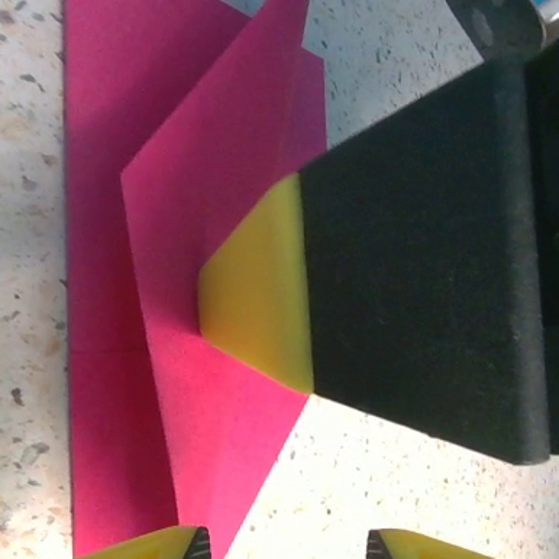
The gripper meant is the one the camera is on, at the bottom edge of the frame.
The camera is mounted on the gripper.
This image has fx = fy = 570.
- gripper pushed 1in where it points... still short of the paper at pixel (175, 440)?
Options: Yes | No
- Yes
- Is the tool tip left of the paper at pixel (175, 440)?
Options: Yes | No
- No
